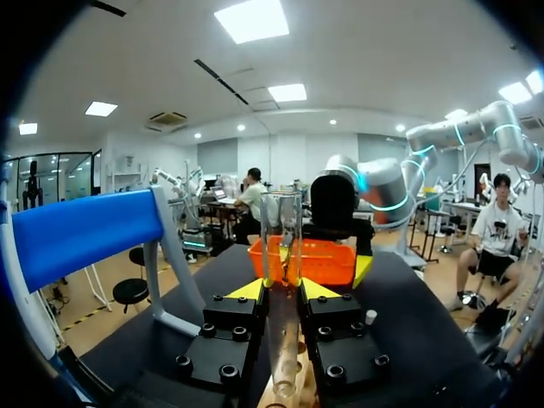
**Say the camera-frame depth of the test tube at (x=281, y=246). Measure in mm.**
87 millimetres

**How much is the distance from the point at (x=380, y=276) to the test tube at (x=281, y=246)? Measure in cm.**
51.4 centimetres

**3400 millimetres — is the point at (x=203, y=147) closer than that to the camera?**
no

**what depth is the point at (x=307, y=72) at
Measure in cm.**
213.1 centimetres

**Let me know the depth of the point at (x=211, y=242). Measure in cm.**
253.5 centimetres

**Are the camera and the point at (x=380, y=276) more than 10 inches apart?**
yes

